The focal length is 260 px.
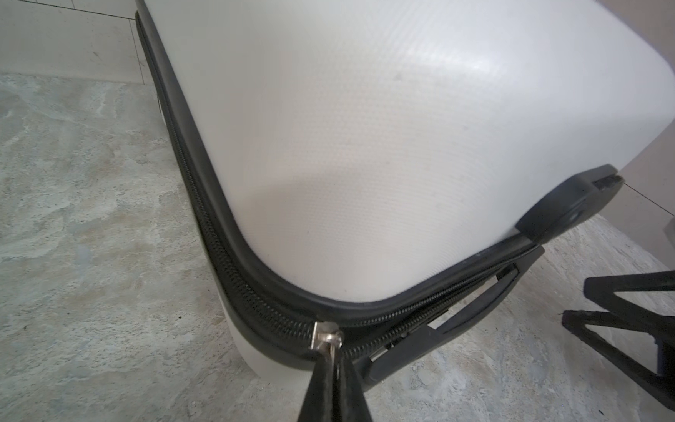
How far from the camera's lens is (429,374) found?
0.699 ft

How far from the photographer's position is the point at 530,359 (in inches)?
9.90

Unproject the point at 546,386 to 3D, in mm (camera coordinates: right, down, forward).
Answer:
(192, 150, 236)

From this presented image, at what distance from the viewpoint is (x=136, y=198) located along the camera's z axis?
25.3cm

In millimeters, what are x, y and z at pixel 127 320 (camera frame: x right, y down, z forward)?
(-152, 74, 179)

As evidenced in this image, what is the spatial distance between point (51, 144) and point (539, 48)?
416 mm

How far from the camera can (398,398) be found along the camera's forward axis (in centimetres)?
19.4

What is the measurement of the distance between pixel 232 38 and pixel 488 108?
71 mm

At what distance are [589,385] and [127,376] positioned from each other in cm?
39.4

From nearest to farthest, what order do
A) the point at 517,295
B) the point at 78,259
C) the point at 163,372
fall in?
1. the point at 163,372
2. the point at 78,259
3. the point at 517,295

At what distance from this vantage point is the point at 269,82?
0.06 m

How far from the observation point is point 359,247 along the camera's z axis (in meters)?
0.07

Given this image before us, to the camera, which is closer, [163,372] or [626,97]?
[626,97]

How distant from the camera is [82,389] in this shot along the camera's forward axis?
148 mm

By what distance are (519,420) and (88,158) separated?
47.2 cm

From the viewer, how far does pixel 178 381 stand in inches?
6.45

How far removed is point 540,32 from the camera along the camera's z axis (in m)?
0.07

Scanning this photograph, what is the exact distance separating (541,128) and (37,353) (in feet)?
0.92

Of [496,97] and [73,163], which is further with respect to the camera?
[73,163]

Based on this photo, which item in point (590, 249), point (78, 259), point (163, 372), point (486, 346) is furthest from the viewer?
point (590, 249)

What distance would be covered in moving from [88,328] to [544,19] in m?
0.28

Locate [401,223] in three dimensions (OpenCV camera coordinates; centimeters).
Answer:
(1.7, 0.4, 7.2)

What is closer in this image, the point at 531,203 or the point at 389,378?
the point at 531,203
